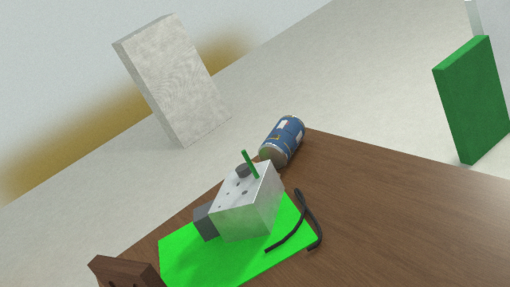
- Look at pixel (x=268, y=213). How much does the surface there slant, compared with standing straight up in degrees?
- 0 deg
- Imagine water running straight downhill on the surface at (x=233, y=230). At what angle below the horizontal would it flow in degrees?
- 90 deg
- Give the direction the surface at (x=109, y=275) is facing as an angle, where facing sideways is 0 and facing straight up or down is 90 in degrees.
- 0 deg
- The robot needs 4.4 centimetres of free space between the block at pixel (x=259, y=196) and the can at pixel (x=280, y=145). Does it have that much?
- yes
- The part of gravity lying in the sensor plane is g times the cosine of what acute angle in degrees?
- 23 deg
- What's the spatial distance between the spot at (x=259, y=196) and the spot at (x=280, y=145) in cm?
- 18.4 centimetres
